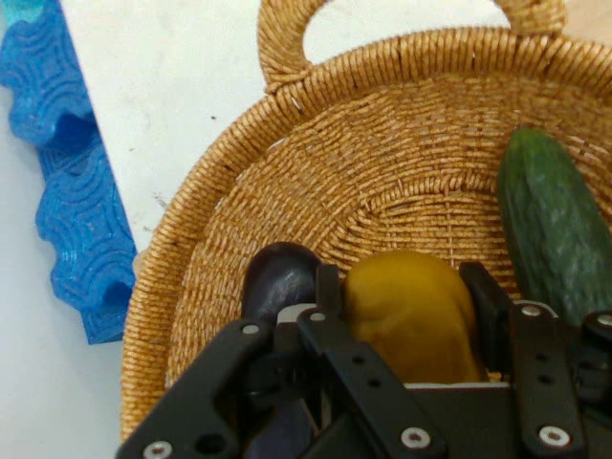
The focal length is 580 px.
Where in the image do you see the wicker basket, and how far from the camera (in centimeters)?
(382,171), 27.8 centimeters

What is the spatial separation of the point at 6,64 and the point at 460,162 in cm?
43.0

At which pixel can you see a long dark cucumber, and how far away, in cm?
[555,229], 21.7 cm

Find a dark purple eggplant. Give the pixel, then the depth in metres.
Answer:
[281,279], 0.264 metres

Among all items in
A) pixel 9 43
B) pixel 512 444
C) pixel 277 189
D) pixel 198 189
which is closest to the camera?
pixel 512 444

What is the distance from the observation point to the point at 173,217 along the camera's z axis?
249 mm

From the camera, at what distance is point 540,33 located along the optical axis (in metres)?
0.195

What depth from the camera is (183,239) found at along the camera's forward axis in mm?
257

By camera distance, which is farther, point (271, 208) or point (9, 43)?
point (9, 43)

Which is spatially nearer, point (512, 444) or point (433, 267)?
point (512, 444)

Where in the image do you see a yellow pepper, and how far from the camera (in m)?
[414, 316], 0.164 m

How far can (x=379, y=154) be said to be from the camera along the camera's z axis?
0.274 meters

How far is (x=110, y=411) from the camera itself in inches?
20.21

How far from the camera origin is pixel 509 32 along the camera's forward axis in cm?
19.9

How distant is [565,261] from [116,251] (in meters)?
0.335

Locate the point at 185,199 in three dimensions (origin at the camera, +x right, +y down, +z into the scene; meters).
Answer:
(-0.052, -0.013, 0.248)

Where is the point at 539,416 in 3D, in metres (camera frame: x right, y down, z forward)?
(0.040, 0.032, 0.100)

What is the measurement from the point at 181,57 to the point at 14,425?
11.96 inches

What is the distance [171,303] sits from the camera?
26.3cm

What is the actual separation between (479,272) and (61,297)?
1.278 ft

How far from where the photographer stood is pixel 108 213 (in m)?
0.454
